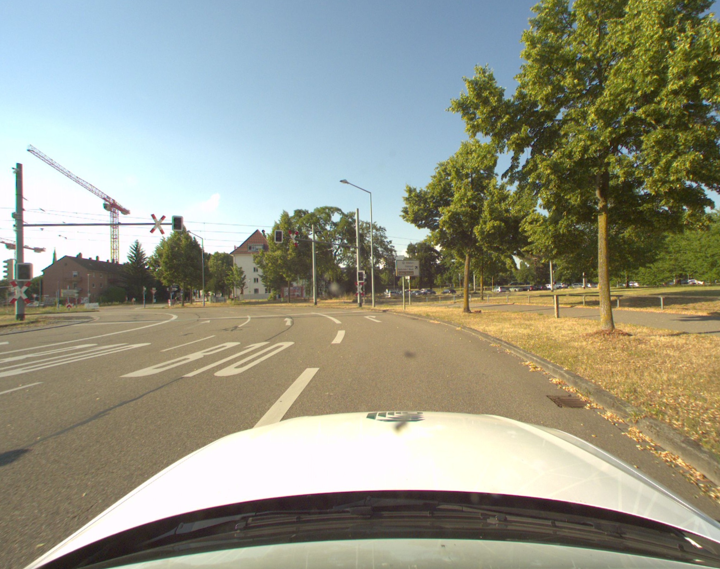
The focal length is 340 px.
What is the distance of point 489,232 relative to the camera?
15.3m

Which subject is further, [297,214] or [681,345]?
[297,214]

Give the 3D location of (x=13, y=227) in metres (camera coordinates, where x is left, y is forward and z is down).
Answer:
(18.96, 20.80, -3.12)

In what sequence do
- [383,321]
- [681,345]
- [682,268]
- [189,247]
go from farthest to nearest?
[189,247]
[682,268]
[383,321]
[681,345]

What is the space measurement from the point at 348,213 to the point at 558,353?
45657 millimetres

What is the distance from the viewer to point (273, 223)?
142 ft

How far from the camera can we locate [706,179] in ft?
19.3

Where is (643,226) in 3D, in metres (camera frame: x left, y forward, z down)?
(-7.36, 8.24, -1.48)

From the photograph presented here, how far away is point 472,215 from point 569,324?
29.0 ft

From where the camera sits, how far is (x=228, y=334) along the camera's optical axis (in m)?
12.9

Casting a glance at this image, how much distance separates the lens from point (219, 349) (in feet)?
31.5

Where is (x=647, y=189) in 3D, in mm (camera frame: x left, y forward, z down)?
(-5291, 5836, -1718)

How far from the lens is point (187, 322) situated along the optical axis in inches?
781

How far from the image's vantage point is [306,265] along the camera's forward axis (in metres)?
42.4

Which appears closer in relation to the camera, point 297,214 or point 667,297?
point 667,297

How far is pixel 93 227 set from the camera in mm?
22187

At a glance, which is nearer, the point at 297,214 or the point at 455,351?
the point at 455,351

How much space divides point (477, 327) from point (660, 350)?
552cm

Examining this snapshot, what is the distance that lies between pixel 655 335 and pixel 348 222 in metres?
41.0

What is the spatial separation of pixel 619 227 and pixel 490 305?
51.4ft

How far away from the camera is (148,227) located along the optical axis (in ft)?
76.4

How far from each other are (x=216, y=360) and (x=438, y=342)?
5.49 meters

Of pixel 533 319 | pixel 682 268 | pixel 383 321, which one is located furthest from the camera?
pixel 682 268
